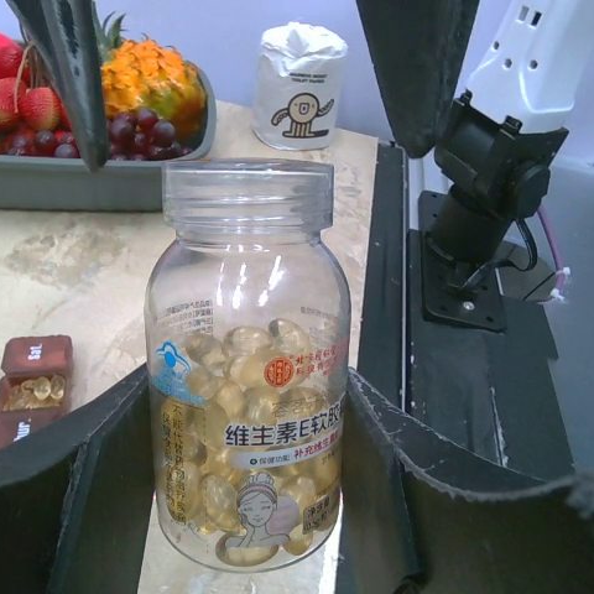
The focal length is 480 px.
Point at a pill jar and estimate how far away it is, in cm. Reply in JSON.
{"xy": [249, 293], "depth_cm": 10.2}
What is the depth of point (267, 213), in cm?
10.0
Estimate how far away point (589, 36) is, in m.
0.31
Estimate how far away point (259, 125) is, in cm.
58.0
